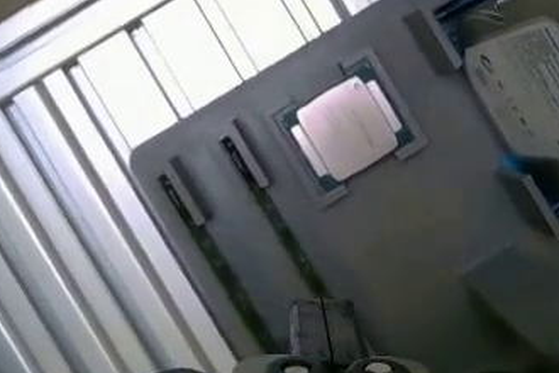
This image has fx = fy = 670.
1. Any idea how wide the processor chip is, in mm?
48 mm.
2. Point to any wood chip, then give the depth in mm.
No wood chip visible.
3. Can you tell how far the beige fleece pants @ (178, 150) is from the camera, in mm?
Beige fleece pants not found.
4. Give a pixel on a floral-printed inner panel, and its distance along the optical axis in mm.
No floral-printed inner panel in view.
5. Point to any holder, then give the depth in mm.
(442, 243), 344 mm
